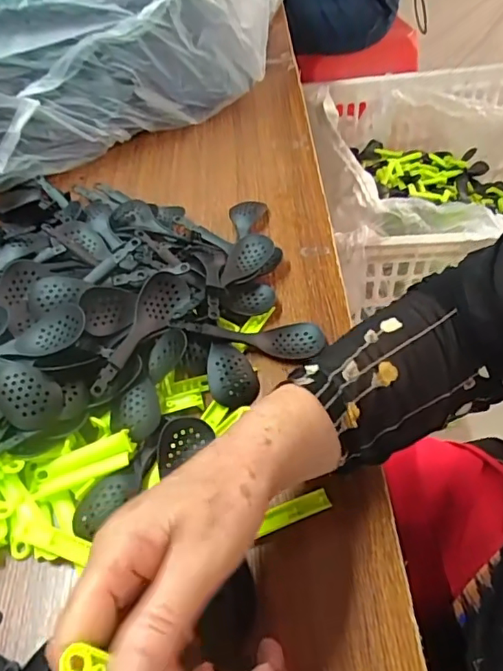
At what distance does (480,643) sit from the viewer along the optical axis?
39.6 centimetres

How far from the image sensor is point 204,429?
1.312ft

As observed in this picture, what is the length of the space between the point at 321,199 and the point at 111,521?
0.442 meters

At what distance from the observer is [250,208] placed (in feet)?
1.875

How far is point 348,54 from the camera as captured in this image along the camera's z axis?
4.265ft

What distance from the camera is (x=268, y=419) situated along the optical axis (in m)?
0.303

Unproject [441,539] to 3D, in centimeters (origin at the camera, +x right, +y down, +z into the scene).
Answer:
(16.0, 17.1, 45.3)

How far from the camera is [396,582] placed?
33.7 centimetres

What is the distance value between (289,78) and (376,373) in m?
0.606

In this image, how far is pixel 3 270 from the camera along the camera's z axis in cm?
45.3

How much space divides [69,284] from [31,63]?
30.0 centimetres

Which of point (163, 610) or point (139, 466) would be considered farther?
point (139, 466)

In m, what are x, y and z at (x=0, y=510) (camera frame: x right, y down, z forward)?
(-0.172, 0.120, 0.370)

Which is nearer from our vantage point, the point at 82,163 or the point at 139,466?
the point at 139,466

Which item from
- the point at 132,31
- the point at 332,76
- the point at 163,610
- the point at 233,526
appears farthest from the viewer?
the point at 332,76

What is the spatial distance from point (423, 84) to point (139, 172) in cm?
94.9

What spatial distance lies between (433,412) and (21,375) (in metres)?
0.294

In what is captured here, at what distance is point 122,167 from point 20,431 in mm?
391

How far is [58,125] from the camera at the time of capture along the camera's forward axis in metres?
0.613

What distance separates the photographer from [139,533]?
24.2 centimetres

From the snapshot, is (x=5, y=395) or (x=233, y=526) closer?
(x=233, y=526)

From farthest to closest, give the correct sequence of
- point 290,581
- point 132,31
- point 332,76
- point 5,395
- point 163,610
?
point 332,76
point 132,31
point 5,395
point 290,581
point 163,610

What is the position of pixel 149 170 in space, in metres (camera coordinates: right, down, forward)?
(-0.125, -0.202, 0.658)
